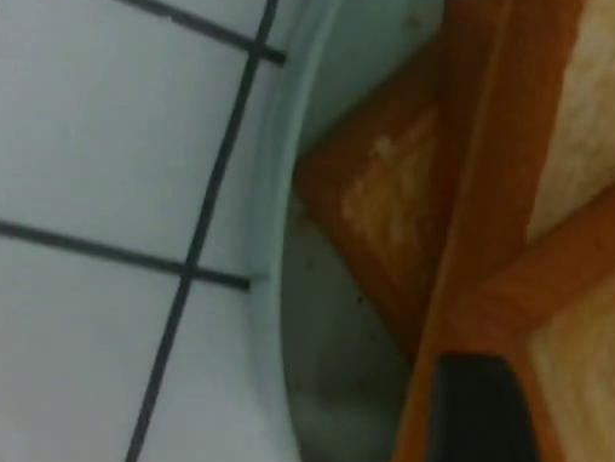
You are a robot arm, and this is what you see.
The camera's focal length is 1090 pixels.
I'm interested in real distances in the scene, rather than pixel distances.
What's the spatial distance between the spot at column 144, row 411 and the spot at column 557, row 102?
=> 9 centimeters
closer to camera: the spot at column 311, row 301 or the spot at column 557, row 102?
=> The spot at column 557, row 102
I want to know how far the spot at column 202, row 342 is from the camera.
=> 20 centimeters
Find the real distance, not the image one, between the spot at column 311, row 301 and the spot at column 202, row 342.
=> 2 centimeters
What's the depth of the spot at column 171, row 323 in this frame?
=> 19 centimeters
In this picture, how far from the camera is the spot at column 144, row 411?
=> 19 centimeters
